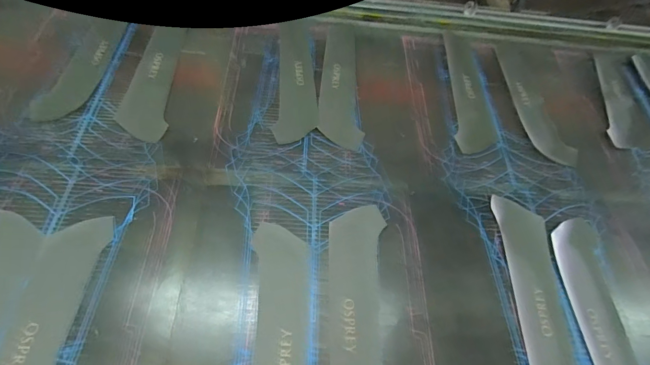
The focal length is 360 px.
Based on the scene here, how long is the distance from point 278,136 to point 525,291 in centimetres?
60.4

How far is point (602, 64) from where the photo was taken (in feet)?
3.512

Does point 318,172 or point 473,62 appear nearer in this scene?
point 318,172

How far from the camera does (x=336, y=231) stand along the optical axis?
71.0cm

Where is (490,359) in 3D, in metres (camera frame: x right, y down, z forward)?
(0.294, 0.315, 0.642)

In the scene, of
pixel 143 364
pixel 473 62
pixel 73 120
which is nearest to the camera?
pixel 143 364

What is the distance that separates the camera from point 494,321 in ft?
2.189

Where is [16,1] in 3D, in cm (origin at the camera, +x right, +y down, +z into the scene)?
(-84.4, -49.5, 98.8)

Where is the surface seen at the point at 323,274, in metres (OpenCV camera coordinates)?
(-0.002, 0.171, 0.673)

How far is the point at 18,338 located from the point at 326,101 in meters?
0.745

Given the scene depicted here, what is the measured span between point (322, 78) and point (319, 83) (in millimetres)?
24

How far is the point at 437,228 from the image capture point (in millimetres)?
738

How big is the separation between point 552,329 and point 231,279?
1.955 feet

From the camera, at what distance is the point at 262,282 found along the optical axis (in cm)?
65.6

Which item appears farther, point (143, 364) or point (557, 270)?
point (557, 270)

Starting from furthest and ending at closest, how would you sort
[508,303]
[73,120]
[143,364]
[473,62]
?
[473,62], [73,120], [508,303], [143,364]

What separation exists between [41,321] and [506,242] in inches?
33.69

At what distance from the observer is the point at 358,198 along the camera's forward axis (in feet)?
2.532

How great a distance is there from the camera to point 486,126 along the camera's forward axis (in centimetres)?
91.5

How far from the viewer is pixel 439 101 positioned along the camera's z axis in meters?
0.944

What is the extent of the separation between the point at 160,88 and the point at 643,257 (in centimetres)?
114.7

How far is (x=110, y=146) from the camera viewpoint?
78.2cm

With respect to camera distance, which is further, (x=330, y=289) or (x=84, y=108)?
(x=84, y=108)
